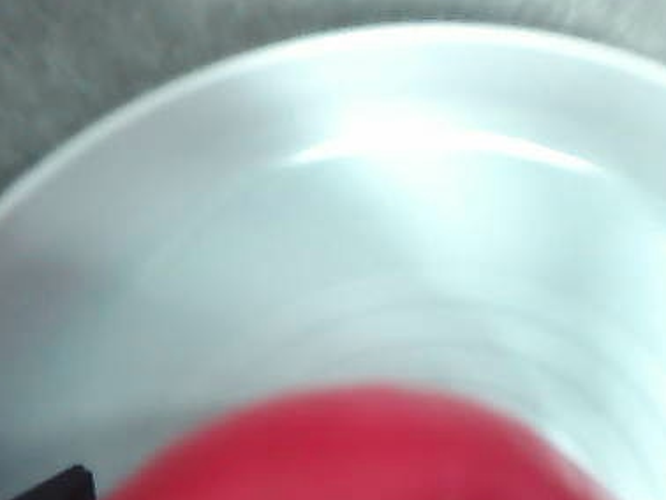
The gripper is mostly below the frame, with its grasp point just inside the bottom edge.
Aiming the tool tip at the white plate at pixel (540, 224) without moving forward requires 2.5 centimetres right and 3.3 centimetres up.
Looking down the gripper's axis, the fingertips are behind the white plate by 3.0 centimetres.
